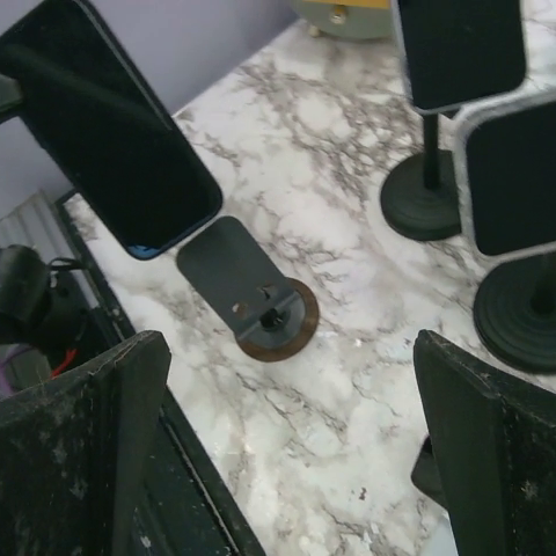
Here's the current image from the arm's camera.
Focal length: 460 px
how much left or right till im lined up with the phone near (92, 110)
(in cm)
11.9 cm left
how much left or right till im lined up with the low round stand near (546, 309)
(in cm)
20.6 cm right
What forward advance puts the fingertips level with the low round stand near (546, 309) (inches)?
5.6 in
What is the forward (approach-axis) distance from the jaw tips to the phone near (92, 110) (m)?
0.166 m
